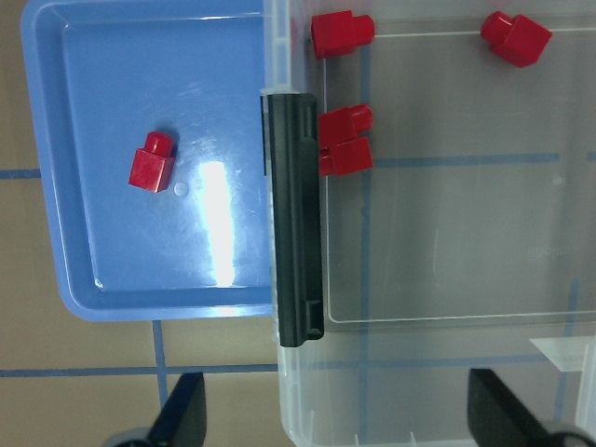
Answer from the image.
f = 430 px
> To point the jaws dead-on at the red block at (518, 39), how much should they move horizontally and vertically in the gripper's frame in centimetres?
18.0 cm right; 19.6 cm up
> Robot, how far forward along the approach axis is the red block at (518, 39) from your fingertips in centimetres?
24.9 cm
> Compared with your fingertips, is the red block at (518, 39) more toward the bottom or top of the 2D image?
top
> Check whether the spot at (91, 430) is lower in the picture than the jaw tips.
yes
